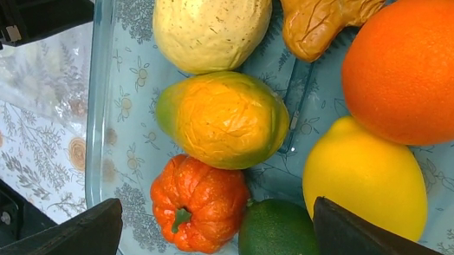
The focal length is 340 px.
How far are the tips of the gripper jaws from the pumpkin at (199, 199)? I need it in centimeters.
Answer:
Around 9.7 centimeters, I'd say.
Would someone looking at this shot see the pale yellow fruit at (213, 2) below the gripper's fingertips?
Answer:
Nope.
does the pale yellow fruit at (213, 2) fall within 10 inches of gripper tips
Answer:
Yep
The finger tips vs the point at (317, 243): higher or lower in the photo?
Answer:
The finger tips are higher in the photo.
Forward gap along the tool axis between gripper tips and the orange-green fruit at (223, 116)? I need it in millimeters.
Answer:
The orange-green fruit at (223, 116): 66 millimeters.
